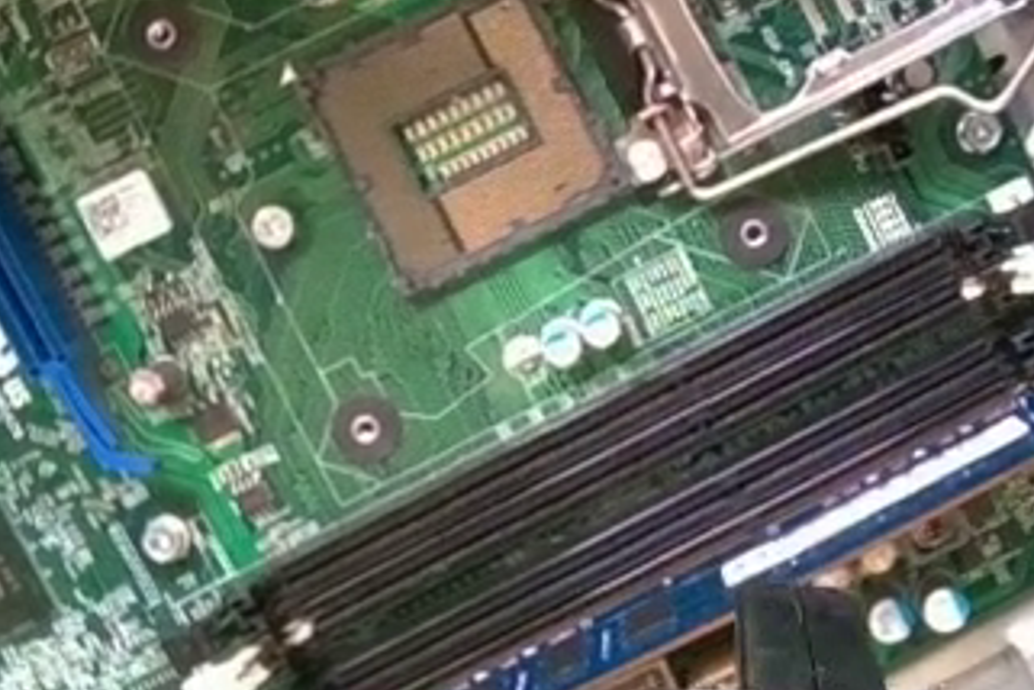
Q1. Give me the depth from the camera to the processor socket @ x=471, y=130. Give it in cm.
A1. Depth: 21.5 cm.

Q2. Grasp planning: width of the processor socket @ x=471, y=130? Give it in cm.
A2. That'd be about 3.9 cm.

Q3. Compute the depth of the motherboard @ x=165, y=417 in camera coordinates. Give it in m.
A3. It's roughly 0.215 m from the lens.

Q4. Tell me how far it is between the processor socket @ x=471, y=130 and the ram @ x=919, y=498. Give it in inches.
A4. Approximately 3.7 in.

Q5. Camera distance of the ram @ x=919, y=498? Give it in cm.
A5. 19.4 cm from the camera.

